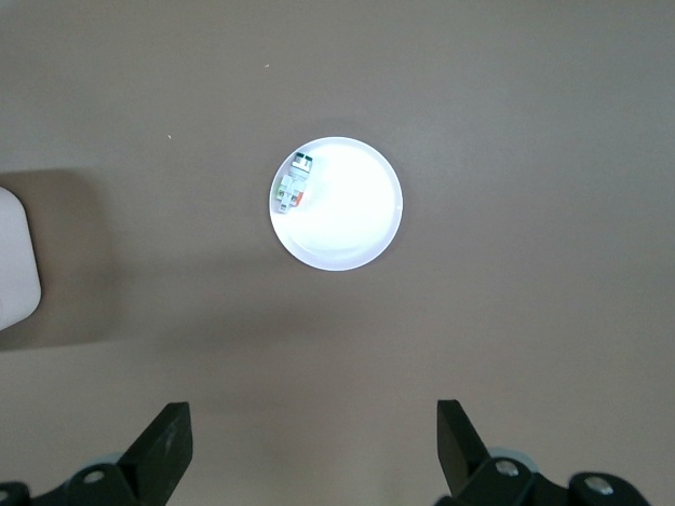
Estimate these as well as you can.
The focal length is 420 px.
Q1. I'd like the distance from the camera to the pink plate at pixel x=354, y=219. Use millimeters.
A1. ~595mm

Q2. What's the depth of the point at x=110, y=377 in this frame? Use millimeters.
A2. ~632mm

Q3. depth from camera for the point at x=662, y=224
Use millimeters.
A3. ~596mm

